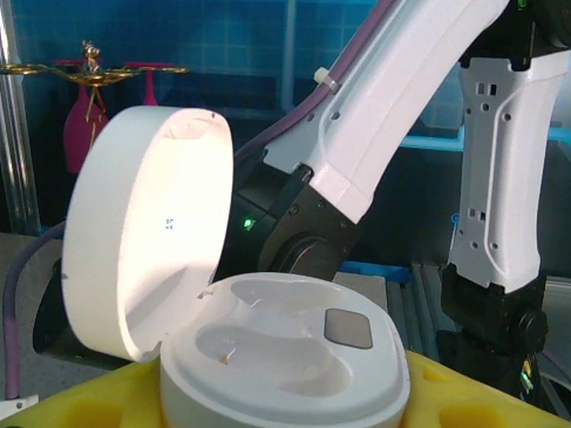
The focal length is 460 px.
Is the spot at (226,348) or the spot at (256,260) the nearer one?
the spot at (226,348)
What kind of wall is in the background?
The background wall is covered in blue tiles.
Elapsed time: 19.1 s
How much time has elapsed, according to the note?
19.1 s
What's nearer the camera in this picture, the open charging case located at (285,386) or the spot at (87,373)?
the open charging case located at (285,386)
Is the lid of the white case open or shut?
Open
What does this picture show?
A yellow gripper holds a rounded white case with its lid raised, in front of white and black robot arms and a blue-tiled wall.
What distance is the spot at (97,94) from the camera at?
about 64.1 centimetres
